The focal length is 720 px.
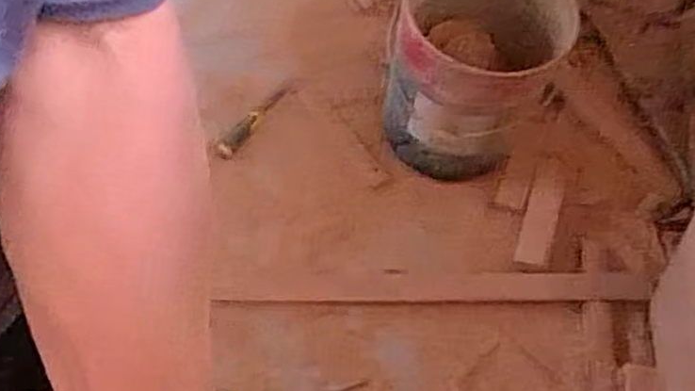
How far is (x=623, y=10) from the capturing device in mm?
1884

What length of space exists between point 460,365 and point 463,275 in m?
0.203

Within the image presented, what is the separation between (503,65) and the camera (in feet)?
4.639

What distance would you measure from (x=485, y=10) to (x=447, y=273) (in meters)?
0.546

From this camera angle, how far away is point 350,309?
142.7 cm

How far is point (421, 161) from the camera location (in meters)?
1.505

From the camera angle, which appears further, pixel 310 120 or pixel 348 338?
pixel 310 120

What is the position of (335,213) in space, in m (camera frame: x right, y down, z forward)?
(-0.026, 0.037, 1.512)

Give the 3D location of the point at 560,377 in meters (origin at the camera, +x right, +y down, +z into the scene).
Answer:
(0.398, 0.340, 1.368)

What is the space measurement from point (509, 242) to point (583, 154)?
1.129 ft

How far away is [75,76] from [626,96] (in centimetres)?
169.1

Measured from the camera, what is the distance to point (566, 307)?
1485 mm

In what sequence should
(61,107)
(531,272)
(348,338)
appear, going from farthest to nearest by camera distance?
(531,272)
(348,338)
(61,107)

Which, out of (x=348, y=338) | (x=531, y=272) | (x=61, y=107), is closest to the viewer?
(x=61, y=107)

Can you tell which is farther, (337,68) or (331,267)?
(337,68)

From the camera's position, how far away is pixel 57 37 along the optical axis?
28.5 centimetres

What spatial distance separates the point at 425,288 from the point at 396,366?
0.201 m

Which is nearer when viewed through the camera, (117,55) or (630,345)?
(117,55)

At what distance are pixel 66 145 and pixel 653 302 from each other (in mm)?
1367

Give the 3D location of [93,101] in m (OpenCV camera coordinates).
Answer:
(-0.103, -0.038, 0.287)

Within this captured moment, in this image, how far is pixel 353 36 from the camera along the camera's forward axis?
1.746 metres

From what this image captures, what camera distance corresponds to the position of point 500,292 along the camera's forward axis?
1501 mm

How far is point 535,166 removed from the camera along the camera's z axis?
5.306 feet
